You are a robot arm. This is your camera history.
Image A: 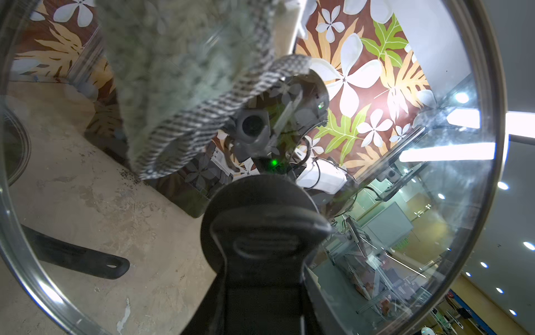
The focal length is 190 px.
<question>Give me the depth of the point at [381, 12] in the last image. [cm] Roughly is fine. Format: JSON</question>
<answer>{"estimate_cm": 64}</answer>
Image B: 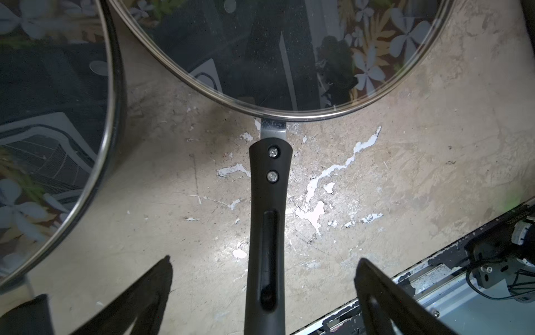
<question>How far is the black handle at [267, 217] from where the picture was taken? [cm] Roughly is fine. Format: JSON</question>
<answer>{"estimate_cm": 14}</answer>
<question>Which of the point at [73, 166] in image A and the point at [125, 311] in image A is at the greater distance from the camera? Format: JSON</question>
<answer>{"estimate": "point at [73, 166] in image A"}</answer>
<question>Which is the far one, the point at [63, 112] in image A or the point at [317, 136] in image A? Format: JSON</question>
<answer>{"estimate": "point at [317, 136] in image A"}</answer>
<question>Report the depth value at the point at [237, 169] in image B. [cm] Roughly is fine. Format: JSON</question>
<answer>{"estimate_cm": 23}</answer>
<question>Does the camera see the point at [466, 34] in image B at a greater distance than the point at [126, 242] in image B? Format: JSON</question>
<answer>{"estimate": true}</answer>
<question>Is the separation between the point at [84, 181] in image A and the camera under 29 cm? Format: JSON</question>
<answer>{"estimate": false}</answer>
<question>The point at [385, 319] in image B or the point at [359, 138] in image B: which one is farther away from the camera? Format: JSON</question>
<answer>{"estimate": "point at [359, 138] in image B"}</answer>
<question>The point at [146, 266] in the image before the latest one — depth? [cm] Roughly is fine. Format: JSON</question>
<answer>{"estimate_cm": 42}</answer>
